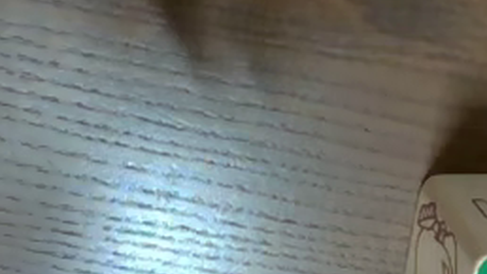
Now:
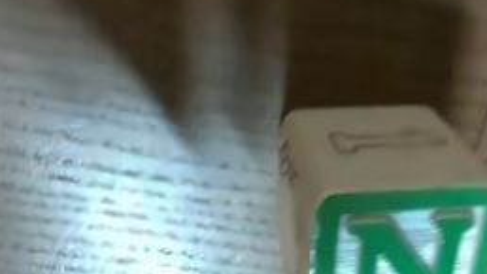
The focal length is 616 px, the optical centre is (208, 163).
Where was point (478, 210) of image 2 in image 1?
out of view
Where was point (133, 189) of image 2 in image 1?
[290, 233]
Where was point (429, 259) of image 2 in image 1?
out of view
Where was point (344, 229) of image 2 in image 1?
out of view
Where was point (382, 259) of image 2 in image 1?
out of view
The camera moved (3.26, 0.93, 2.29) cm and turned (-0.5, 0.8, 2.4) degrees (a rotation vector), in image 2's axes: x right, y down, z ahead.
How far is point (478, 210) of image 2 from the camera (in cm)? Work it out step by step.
Match in image 1: out of view, so can't triangulate
Estimated depth ≈ 9.2 cm
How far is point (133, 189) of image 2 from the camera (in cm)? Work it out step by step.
Match in image 1: (290, 233)
Lens distortion: small
Corrected for the turn = (290, 233) rotated by (0.5, -0.8, -2.4) degrees = (284, 224)
Shift in x = 284 − 133 = 151 px
Pixels from centre = 284 − 208 = 76 px
Depth = (focal length × move right − pixels from centre × move ahead) / shift = (616 × 3.26 − 76 × 2.29) / 151 = (2008.16 − 174.04) / 151 = 1834.12 / 151 = 12.1 cm
